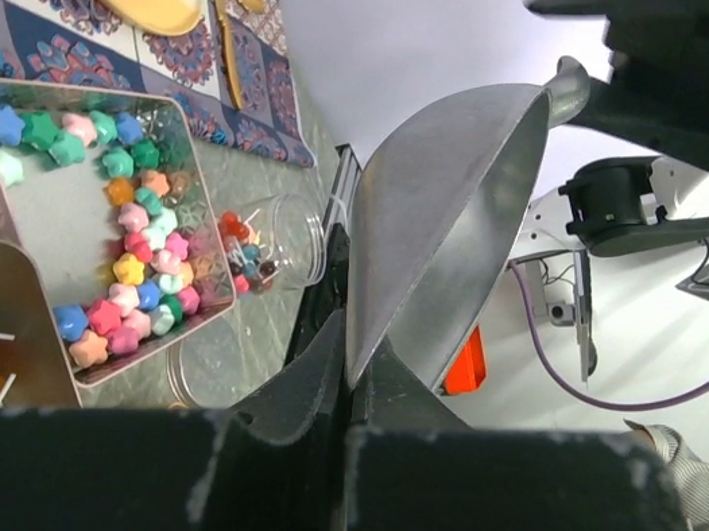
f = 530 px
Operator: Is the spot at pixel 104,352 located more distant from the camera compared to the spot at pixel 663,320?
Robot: no
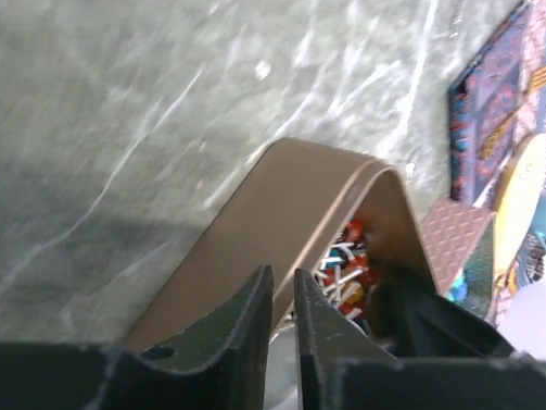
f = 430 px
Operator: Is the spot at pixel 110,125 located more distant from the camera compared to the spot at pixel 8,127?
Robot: yes
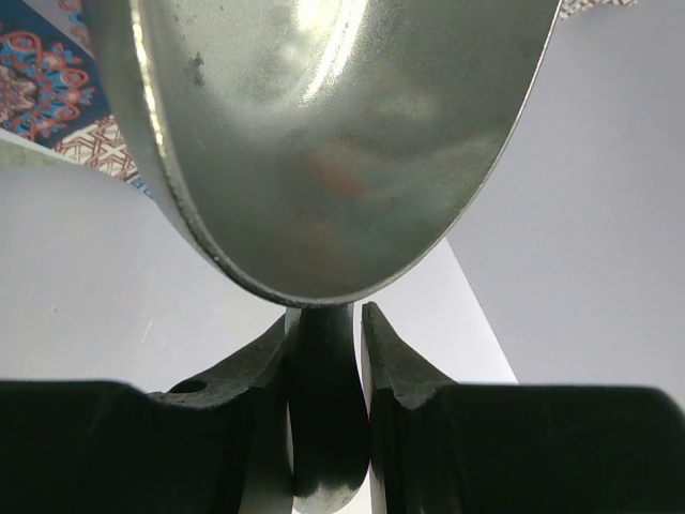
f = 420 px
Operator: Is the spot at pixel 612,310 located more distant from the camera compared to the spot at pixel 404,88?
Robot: yes
